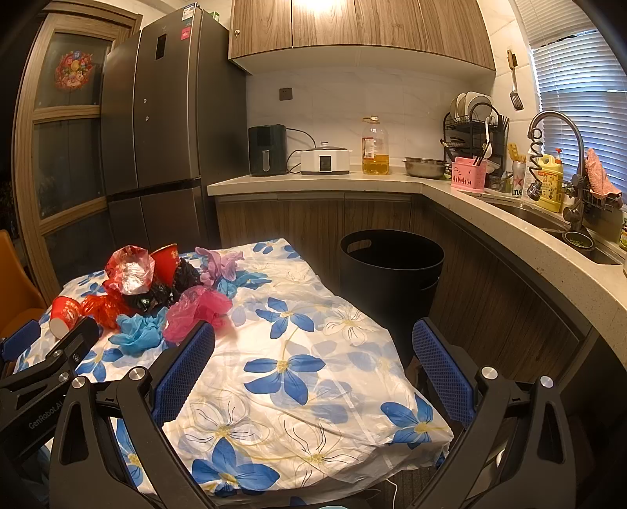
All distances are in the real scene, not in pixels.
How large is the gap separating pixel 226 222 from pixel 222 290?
777 mm

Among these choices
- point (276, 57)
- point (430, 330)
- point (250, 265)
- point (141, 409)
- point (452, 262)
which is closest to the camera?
point (141, 409)

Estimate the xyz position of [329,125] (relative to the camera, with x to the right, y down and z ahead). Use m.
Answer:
(0.108, -0.830, 1.375)

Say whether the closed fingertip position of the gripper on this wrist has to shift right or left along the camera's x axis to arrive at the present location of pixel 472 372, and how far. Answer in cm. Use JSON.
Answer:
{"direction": "right", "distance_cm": 5.5}

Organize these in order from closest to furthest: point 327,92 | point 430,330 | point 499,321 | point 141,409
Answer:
point 141,409 < point 430,330 < point 499,321 < point 327,92

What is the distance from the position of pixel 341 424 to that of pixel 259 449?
0.10 metres

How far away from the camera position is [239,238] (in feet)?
3.78

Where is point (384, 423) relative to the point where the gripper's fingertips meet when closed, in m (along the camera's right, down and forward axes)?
(0.084, 0.161, 0.097)

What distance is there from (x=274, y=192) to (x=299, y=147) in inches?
22.92

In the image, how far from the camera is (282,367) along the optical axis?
0.988 ft

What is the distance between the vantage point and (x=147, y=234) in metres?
1.06

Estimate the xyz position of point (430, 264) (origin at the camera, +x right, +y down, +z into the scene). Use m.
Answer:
(0.268, 0.020, 0.508)

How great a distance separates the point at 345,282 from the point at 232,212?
811mm

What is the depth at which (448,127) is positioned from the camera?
1237 mm

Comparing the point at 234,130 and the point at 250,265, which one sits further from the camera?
the point at 234,130

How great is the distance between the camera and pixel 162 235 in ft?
3.44

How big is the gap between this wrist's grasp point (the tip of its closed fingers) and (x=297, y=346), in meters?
0.23

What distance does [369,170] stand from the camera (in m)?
1.26

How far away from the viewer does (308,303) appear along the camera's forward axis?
436 mm

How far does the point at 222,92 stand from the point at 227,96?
0.07 m

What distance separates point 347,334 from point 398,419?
0.16 m

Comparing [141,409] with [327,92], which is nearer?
[141,409]

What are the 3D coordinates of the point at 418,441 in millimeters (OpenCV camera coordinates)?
(126, 220, 205)

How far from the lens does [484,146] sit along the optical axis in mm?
698

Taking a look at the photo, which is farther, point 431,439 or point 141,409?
point 431,439

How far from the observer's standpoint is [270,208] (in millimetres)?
1073

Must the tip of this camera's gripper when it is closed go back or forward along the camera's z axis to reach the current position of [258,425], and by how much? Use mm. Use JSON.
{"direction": "forward", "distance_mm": 99}
